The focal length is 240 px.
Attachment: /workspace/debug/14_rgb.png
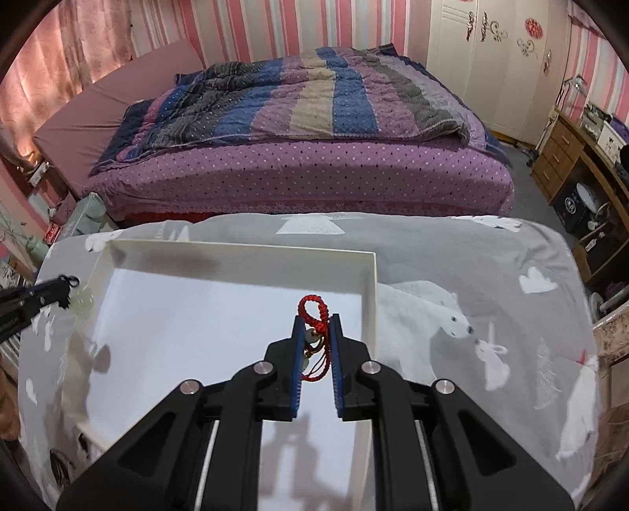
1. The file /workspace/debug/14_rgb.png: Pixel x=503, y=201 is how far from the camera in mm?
769 mm
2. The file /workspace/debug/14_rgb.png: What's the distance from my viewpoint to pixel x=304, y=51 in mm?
1737 mm
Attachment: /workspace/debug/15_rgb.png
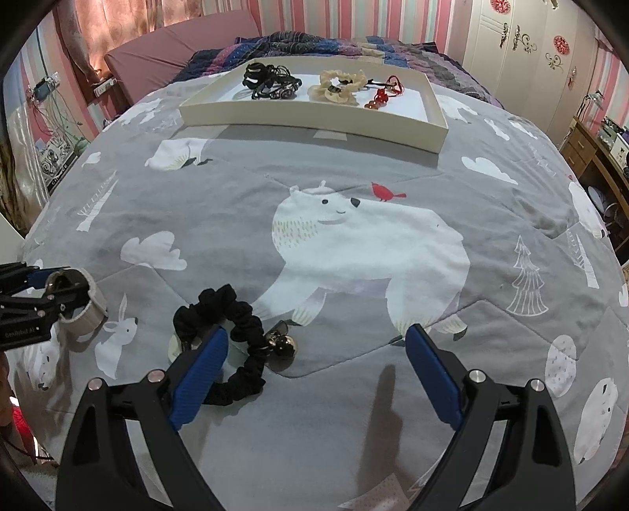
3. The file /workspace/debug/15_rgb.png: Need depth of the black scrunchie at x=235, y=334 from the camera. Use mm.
124 mm
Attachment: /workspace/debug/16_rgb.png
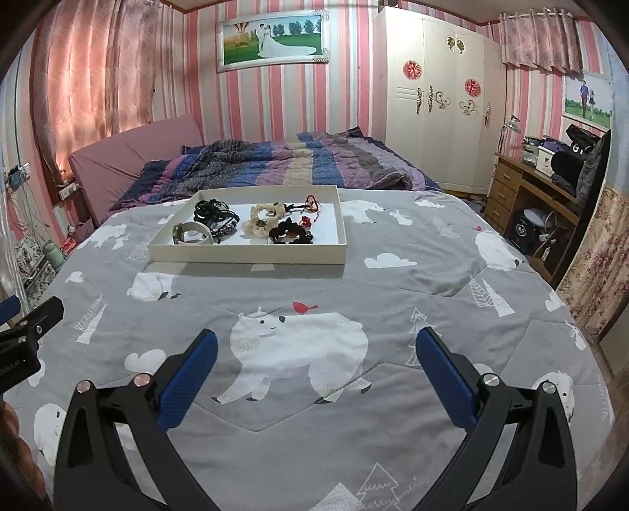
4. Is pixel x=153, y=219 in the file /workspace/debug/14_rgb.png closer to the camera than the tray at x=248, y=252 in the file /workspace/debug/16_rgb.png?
no
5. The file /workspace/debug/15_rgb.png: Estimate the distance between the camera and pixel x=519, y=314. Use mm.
132 mm
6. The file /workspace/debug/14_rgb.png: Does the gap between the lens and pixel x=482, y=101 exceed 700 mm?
yes
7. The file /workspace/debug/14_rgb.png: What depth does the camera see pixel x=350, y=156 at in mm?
774 mm
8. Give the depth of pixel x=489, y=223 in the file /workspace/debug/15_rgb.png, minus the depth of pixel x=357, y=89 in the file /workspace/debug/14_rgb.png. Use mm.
-799 mm
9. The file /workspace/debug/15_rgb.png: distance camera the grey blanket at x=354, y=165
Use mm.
207 mm
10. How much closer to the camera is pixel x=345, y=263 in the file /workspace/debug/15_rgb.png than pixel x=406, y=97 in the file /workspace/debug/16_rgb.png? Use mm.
1781 mm
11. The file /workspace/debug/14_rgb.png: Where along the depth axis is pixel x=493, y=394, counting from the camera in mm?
153 mm
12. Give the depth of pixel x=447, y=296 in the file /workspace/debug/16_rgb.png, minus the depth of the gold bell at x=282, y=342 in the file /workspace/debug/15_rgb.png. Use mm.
173 mm
